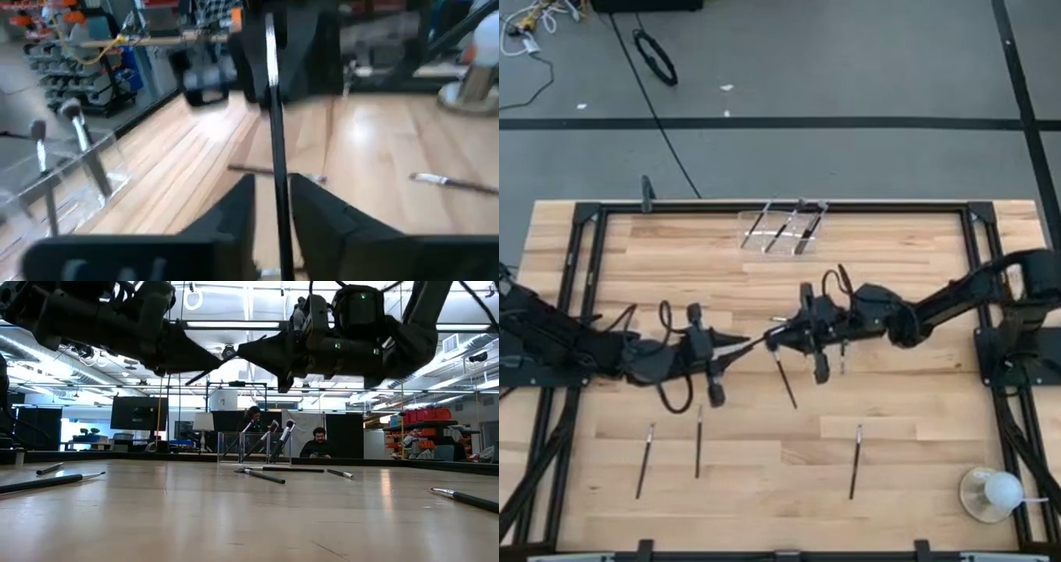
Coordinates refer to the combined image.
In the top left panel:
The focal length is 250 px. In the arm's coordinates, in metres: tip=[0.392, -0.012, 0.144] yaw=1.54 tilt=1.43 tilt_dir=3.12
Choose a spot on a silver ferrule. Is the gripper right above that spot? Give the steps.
Silver ferrule: pixel (271, 54)
Spot straight below the gripper: (275, 186)
Offset right in the image ~ 0.004 m
Offset up in the image ~ 0.064 m
Image right, in the arm's axes = (cos(yaw), sin(yaw)) = (cos(1.54), sin(1.54)) = (0.031, 1.000)
Image up, in the arm's axes = (-sin(yaw), cos(yaw)) = (-1.000, 0.031)
Move = offset right * image right + offset up * image up = 0.004 * (0.031, 1.000) + 0.064 * (-1.000, 0.031) = (-0.064, 0.006) m
Target = tip + move = (0.392, -0.012) + (-0.064, 0.006) = (0.328, -0.006) m
Distance to move = sqrt((-0.064)**2 + 0.006**2) = 0.064 m
Lined up (within 0.02 m)? 0.064 >= 0.02, so no
